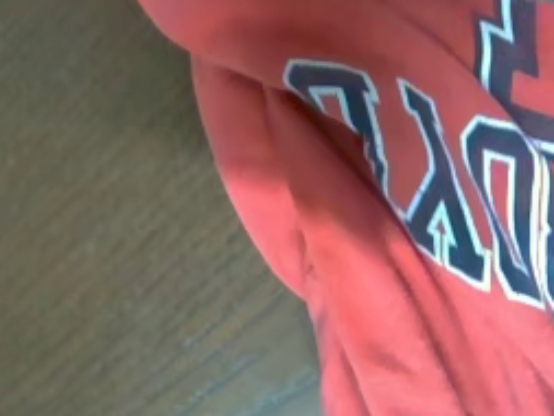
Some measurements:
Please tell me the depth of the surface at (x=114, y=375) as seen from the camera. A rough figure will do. 22 centimetres
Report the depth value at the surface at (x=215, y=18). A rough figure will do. 18 centimetres
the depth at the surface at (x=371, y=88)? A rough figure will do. 17 centimetres
